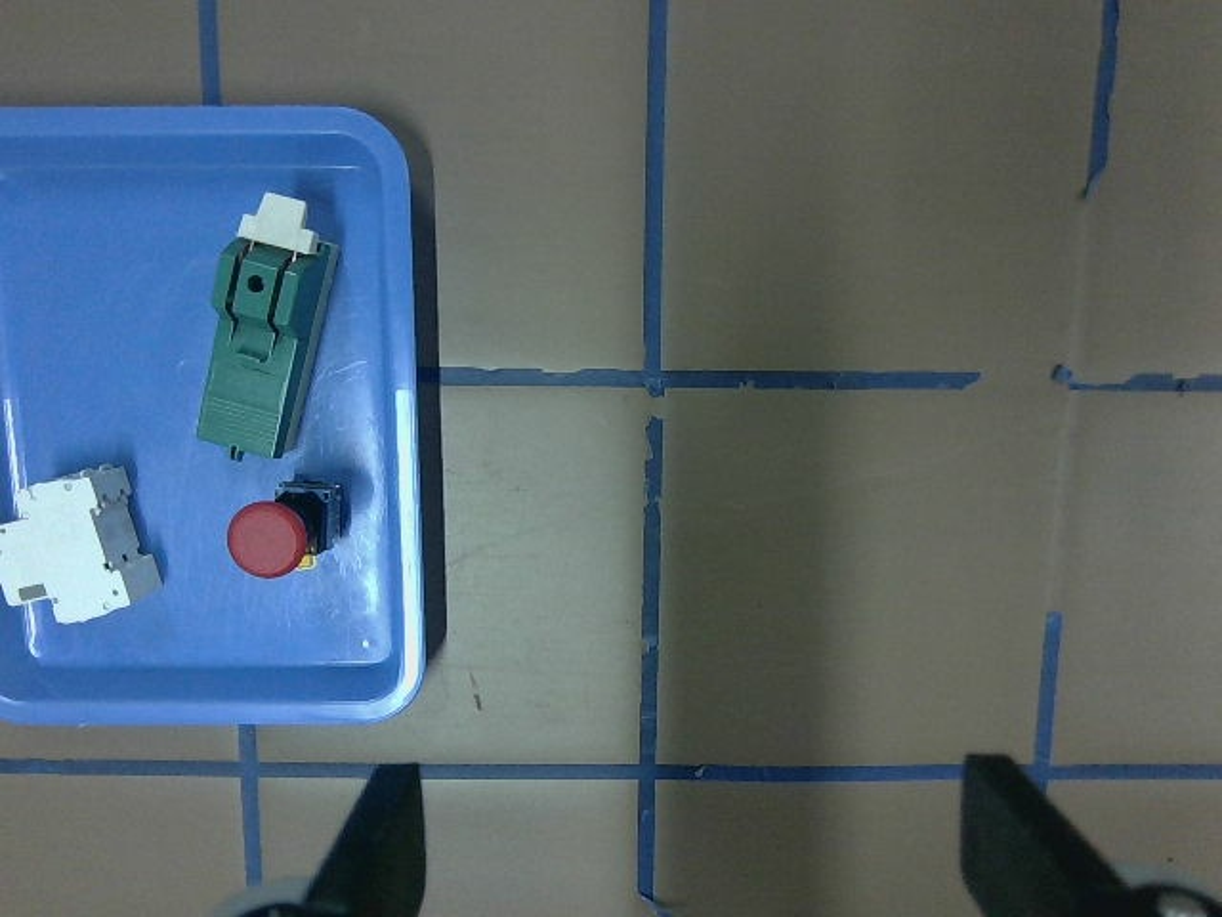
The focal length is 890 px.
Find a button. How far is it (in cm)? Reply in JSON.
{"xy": [270, 543], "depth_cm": 43.2}
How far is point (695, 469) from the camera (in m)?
0.509
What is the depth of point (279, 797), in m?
0.536
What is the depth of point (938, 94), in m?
0.480
